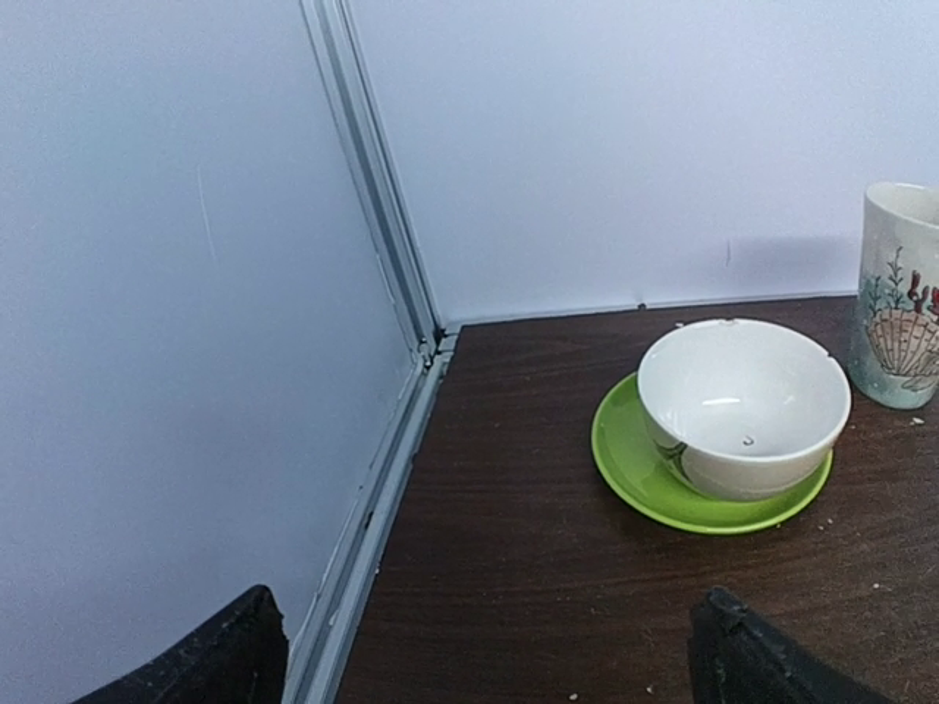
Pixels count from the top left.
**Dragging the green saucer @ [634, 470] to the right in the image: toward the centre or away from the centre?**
away from the centre

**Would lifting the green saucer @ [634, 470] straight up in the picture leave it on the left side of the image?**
no

